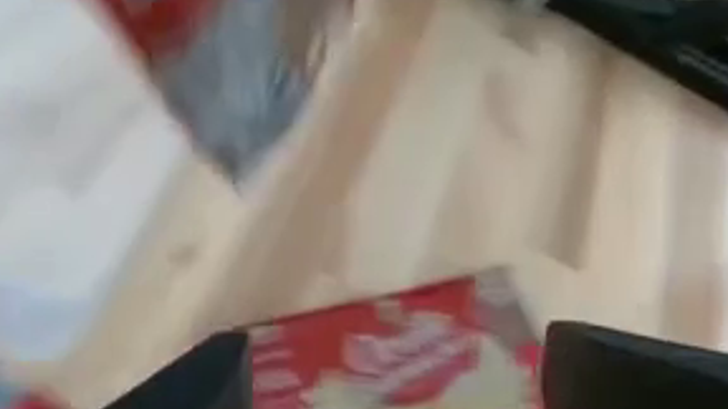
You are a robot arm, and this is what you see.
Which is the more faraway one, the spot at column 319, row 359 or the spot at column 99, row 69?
the spot at column 99, row 69
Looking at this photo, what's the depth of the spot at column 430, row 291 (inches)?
15.4 inches
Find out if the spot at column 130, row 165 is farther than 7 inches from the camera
yes
